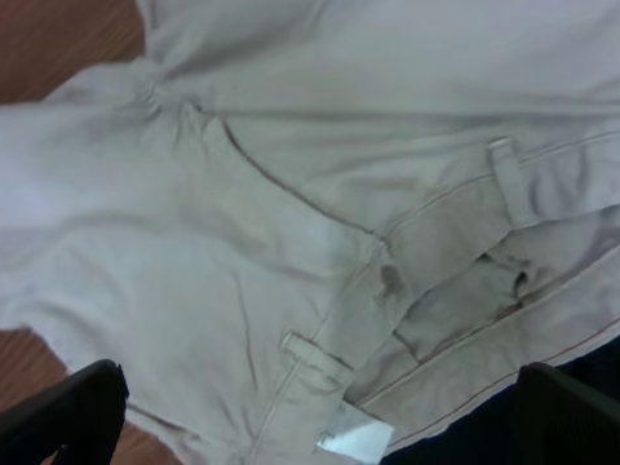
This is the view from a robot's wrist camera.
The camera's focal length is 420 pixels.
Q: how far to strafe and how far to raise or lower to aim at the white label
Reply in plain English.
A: Move the gripper 2.4 centimetres to the right and 17.6 centimetres down.
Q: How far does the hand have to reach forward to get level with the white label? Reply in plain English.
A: Around 13.0 centimetres to go.
